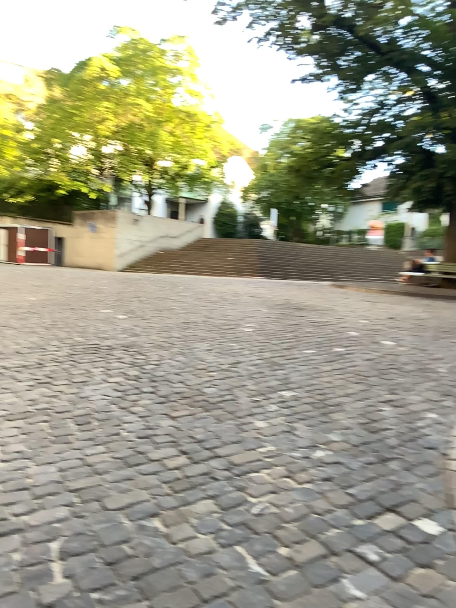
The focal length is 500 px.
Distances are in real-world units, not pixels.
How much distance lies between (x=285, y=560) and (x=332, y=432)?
1.53 m

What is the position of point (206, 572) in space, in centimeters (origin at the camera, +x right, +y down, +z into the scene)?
(-8, 113, 207)

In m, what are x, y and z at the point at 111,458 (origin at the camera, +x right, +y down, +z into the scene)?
(-0.69, 0.96, 3.02)

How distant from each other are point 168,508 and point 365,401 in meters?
2.30

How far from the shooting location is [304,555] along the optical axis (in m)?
2.24

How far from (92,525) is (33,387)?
2.13 metres

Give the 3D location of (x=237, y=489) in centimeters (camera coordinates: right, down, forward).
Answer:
(6, 105, 277)

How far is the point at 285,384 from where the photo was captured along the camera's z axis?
4.66 m

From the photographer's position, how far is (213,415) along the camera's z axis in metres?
3.82

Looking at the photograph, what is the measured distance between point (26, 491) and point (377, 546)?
5.75 feet

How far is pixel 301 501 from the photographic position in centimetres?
269

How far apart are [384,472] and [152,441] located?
1.47 metres

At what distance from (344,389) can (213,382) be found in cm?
119

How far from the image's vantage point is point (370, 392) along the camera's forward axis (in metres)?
4.53

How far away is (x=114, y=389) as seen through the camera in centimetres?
428

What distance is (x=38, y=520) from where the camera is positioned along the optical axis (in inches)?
92.4

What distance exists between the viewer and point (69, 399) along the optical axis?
398 cm

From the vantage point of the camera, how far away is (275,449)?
3.31 m
